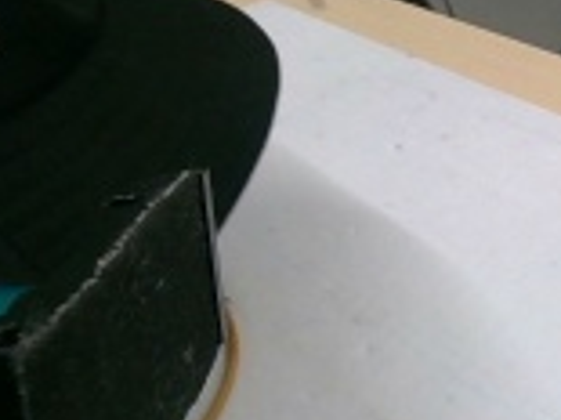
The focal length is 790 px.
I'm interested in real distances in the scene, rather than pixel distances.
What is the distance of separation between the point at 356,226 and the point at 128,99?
21.9 centimetres

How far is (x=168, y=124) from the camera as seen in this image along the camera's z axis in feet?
0.86

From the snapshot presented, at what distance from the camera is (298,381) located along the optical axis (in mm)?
381

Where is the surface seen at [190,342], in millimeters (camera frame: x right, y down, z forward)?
(-10, 15, 95)

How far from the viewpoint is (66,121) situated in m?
0.25

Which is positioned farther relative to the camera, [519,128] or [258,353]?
[519,128]

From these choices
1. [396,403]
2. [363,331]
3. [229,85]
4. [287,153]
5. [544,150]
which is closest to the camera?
[229,85]

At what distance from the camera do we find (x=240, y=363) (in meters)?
0.40

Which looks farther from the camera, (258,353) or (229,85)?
(258,353)

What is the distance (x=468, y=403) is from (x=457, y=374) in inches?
0.66

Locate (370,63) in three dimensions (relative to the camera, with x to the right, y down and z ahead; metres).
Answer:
(0.070, -0.113, 0.604)

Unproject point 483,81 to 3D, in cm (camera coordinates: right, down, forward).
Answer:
(15.3, -9.7, 57.8)

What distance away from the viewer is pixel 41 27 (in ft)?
0.82

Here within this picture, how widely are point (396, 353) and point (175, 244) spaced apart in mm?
303

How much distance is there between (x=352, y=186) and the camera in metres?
0.49

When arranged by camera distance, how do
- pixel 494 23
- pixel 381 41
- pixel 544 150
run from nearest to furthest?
1. pixel 544 150
2. pixel 381 41
3. pixel 494 23

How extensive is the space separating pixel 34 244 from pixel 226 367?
191mm

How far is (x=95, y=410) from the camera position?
0.250 ft

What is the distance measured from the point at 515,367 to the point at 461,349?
0.03m

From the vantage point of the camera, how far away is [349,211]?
1.549ft

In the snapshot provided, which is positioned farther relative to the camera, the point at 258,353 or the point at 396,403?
the point at 258,353

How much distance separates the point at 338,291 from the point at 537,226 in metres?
0.12

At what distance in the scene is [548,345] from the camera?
14.16 inches
